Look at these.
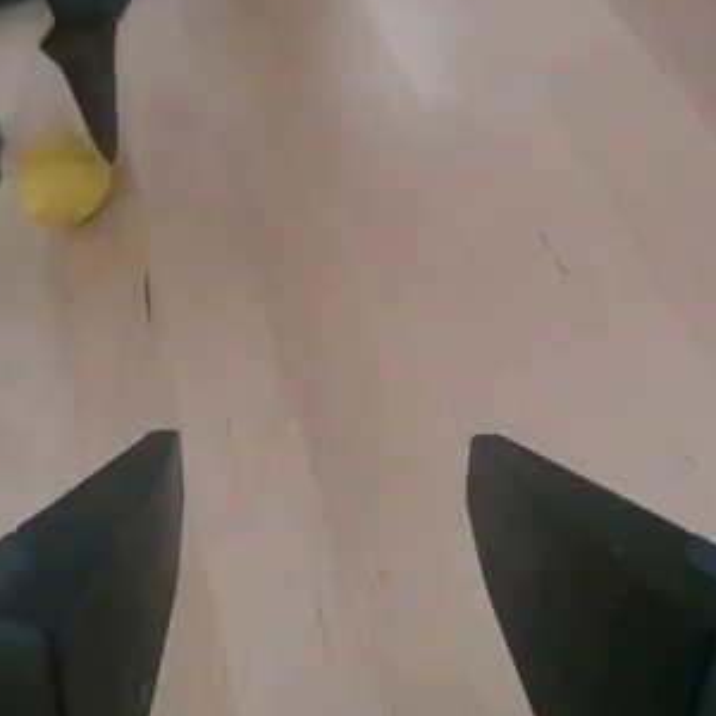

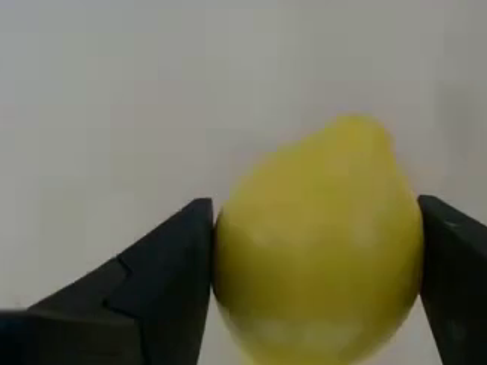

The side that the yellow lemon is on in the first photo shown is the left.
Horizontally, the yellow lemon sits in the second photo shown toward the right.
